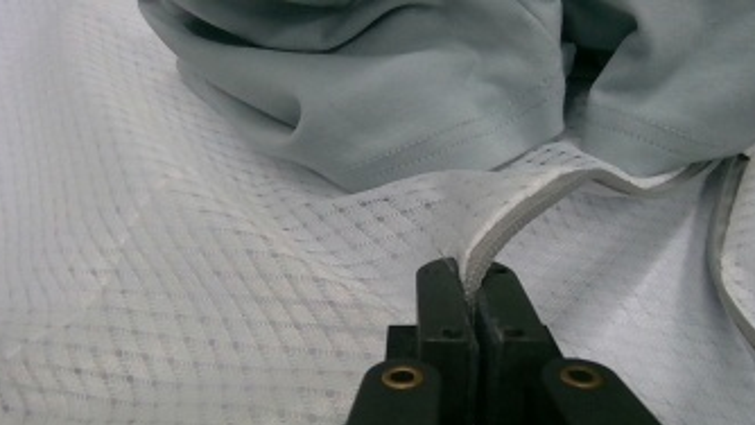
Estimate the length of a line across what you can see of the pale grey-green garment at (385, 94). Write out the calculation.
Real span ≈ 13.9 cm
Edges: (202, 94), (563, 94)
Span in the image = 563 − 202 = 361 px
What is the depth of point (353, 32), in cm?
15.6
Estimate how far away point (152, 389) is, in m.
0.139
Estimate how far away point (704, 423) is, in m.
0.134
